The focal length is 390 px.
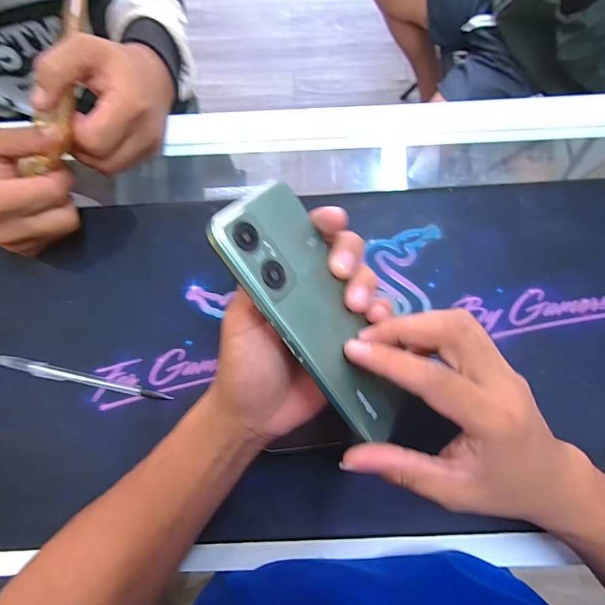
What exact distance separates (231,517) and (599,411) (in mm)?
319

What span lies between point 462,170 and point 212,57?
53.17 inches

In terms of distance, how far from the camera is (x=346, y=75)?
1500 mm

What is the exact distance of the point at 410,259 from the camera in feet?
1.13

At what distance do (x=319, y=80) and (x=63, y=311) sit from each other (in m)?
1.47

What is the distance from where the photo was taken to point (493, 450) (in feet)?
0.67

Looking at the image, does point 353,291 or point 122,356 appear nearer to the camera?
point 353,291

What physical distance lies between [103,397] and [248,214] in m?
0.24

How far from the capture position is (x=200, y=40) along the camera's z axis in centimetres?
148.5

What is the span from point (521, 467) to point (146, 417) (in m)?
0.28

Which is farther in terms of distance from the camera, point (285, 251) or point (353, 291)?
point (353, 291)

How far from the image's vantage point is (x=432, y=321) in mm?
218

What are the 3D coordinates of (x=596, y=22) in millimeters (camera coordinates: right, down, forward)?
(535, -508, 699)

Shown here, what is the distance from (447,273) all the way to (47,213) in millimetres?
332

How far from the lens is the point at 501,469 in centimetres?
20.6

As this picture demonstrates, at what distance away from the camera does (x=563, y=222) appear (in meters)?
0.34

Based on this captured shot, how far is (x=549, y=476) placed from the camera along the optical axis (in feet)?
0.72

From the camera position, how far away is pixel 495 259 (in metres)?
0.34

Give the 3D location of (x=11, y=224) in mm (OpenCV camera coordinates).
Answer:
(-218, -58, 293)

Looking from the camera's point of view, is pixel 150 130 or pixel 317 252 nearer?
pixel 317 252

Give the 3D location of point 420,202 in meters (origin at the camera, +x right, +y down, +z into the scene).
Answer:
(0.107, -0.091, 0.349)

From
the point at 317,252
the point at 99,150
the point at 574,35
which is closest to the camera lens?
the point at 317,252

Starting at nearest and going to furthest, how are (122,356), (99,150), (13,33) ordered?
(99,150) < (122,356) < (13,33)
